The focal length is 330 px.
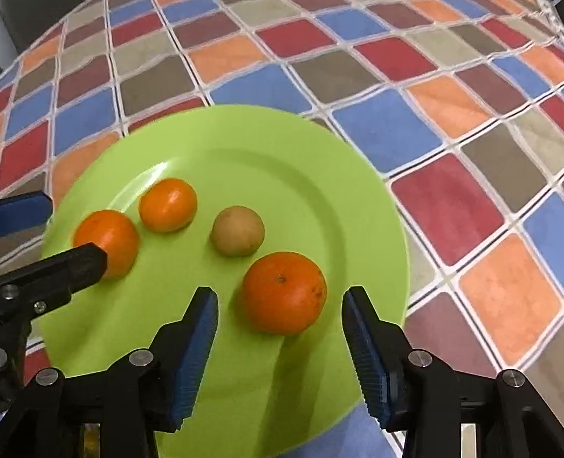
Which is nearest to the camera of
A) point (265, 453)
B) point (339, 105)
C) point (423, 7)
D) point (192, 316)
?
point (192, 316)

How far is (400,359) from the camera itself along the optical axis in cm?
8.0

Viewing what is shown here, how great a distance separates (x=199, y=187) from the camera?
20.8 cm

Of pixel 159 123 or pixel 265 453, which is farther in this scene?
pixel 159 123

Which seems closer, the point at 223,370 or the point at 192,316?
the point at 192,316

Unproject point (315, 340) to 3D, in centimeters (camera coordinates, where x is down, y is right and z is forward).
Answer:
(5.6, 1.6, 15.8)

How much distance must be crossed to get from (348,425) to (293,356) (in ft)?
0.157

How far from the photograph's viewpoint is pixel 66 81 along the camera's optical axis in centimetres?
29.2

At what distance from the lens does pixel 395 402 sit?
69 millimetres

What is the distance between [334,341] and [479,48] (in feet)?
1.187

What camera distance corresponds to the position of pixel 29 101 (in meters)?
0.284

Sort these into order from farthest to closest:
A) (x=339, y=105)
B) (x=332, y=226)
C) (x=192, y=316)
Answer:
1. (x=339, y=105)
2. (x=332, y=226)
3. (x=192, y=316)

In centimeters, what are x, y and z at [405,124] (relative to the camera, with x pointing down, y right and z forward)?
(-8.0, 9.6, 23.7)

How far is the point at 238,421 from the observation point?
0.446 feet

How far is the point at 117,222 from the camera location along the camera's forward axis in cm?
16.6

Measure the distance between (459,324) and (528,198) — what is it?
0.121 m

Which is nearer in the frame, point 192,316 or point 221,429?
point 192,316

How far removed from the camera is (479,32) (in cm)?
31.7

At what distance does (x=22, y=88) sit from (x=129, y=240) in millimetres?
337

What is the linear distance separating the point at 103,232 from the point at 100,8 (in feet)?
1.541

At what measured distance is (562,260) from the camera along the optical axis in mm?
178

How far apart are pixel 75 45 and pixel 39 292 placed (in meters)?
0.412

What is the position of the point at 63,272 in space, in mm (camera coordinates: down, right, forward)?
(18, -81, 103)
